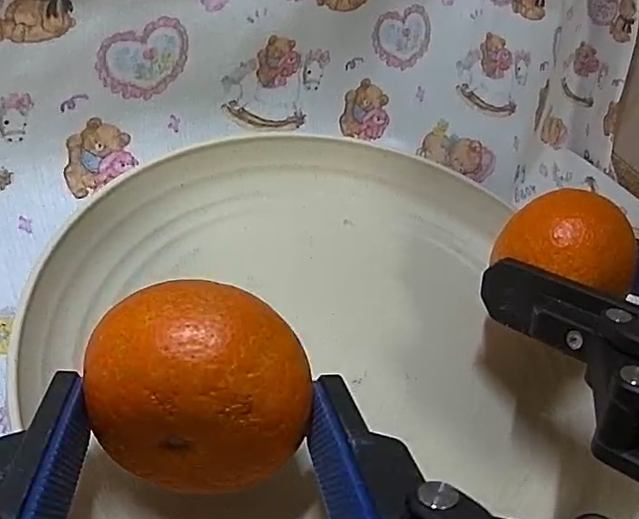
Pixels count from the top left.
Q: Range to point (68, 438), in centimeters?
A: About 9.1 cm.
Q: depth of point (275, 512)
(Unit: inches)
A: I'd estimate 5.4 in.
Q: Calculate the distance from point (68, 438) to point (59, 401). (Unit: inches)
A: Roughly 0.3 in.
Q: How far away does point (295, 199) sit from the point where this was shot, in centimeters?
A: About 21.6 cm.
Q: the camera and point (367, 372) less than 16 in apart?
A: Yes
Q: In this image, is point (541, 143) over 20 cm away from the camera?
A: Yes
